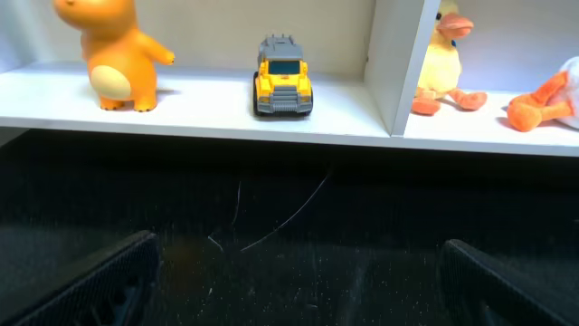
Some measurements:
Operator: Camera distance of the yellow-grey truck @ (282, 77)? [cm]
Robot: 29.5 cm
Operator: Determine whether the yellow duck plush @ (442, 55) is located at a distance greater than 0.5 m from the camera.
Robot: no
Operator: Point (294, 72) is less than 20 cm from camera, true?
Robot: no
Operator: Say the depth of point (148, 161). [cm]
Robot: 40.1 cm
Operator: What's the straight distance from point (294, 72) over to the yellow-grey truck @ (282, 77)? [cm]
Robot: 1.3 cm
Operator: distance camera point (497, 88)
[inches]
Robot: 15.6 in
